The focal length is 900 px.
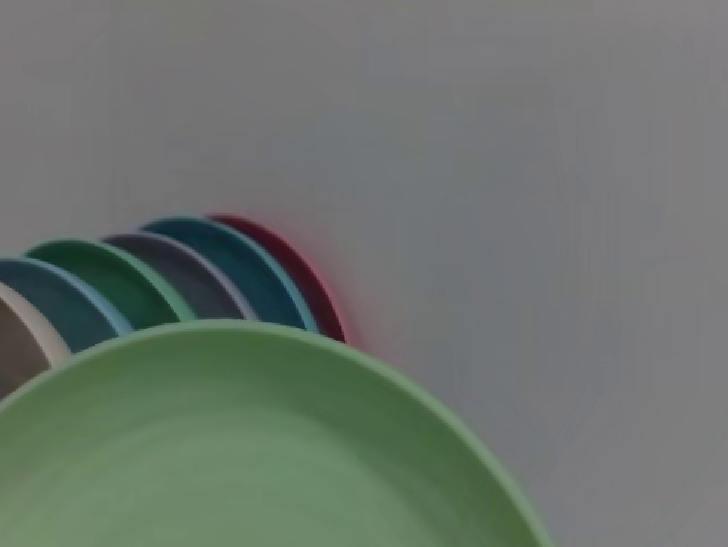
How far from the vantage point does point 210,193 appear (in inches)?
21.54

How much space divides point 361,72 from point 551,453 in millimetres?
222

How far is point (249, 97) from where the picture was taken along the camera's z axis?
0.52m

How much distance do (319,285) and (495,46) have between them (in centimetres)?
16.8

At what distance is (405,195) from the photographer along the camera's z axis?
48.6 cm

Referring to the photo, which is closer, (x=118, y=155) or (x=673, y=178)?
(x=673, y=178)

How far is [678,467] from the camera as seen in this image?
429 mm

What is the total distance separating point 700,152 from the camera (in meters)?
0.41

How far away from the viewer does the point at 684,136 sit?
41.2cm

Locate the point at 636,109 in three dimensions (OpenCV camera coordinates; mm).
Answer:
(126, -76, 420)

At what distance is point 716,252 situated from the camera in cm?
41.3

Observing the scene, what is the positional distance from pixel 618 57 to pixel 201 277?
9.28 inches

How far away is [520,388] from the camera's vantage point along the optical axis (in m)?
0.47

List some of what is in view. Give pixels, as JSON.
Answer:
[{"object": "plate", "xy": [225, 500]}]

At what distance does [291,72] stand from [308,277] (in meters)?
0.12

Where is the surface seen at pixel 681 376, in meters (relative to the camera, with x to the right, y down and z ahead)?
(0.149, 0.048, 0.425)
